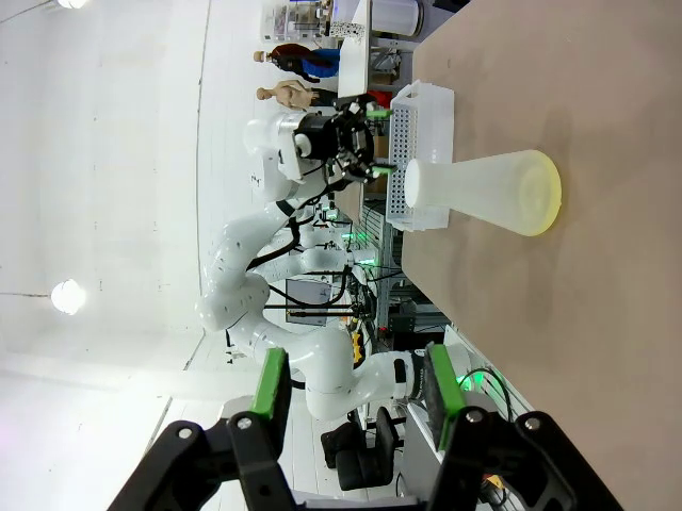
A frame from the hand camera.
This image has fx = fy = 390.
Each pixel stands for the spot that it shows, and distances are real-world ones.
The distance from the point at (225, 368) to the point at (298, 25) is 14 ft.
Taking depth into account, the point at (546, 185) and the point at (465, 284) are 1 ft apart.
As far as I can tell, the point at (400, 69) is 14 ft from the camera.
Between the point at (546, 185) and the point at (465, 284), the one that lies farther from the camera is the point at (465, 284).
The estimated depth of the point at (132, 299) from the camera is 15 ft.
The distance separating the point at (400, 69) and the point at (90, 28) is roughly 14 ft.
